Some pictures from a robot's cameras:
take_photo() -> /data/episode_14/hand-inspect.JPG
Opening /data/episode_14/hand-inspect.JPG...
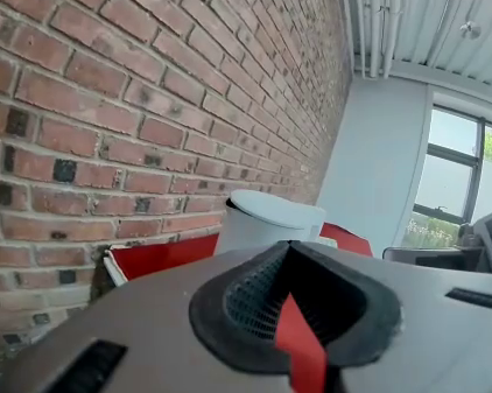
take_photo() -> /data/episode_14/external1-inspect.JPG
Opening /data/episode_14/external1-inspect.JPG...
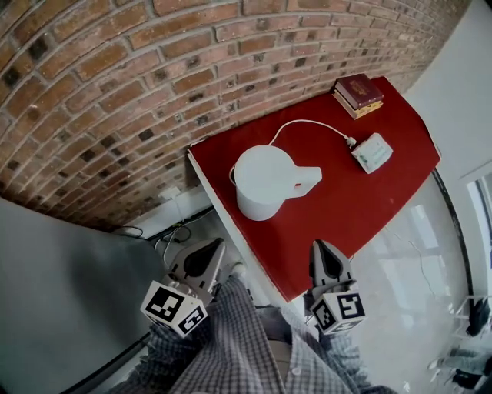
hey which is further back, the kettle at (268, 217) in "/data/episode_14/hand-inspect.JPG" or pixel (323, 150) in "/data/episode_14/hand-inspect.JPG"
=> pixel (323, 150) in "/data/episode_14/hand-inspect.JPG"
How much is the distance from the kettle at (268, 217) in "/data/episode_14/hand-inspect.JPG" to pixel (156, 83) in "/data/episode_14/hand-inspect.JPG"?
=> 34.6 cm
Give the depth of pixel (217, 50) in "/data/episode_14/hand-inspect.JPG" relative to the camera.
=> 36.3 cm
